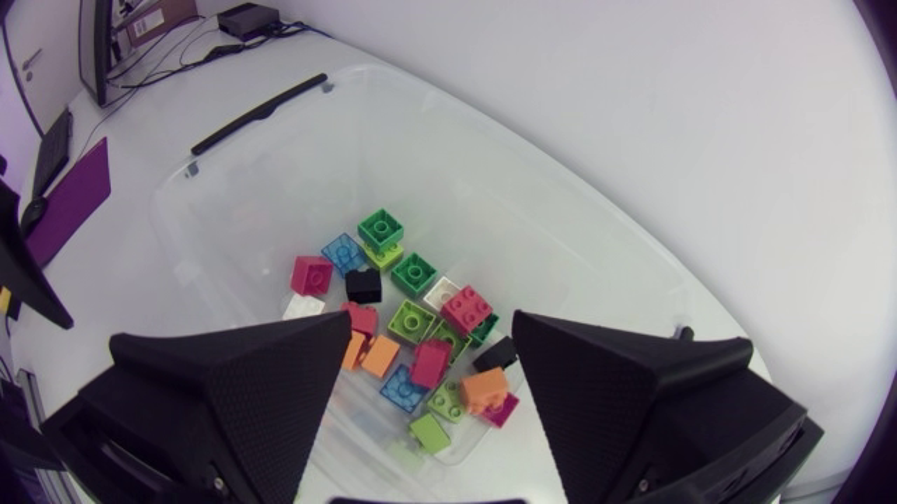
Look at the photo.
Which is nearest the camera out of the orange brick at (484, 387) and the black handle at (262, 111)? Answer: the black handle
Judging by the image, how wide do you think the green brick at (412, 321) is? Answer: 3.2 cm
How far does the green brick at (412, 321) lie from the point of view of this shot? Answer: 27.4 cm
